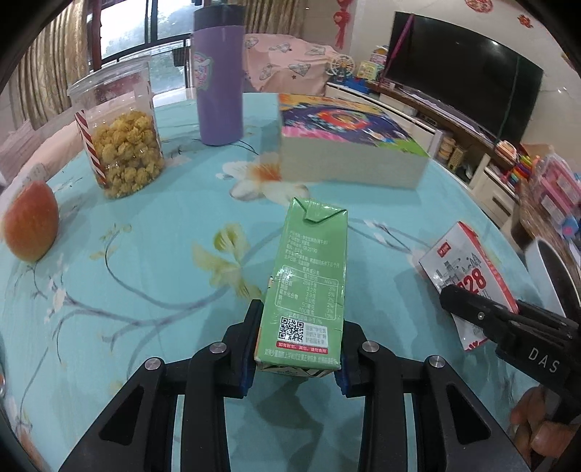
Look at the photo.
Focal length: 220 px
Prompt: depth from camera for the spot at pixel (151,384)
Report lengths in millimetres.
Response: 51

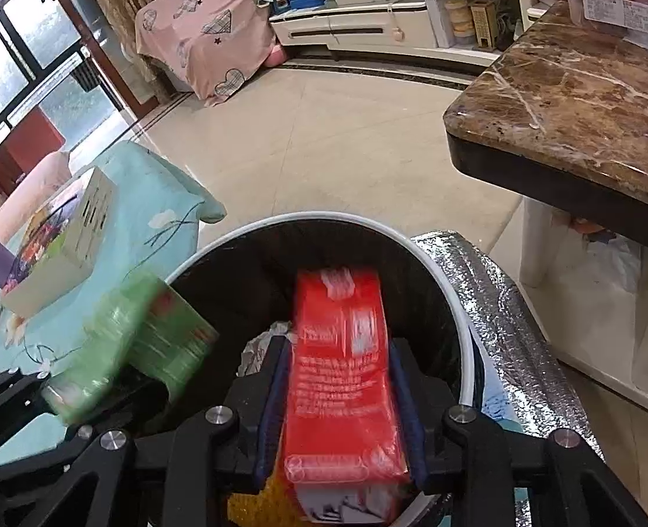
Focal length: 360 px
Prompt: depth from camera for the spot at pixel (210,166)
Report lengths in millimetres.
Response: 1483

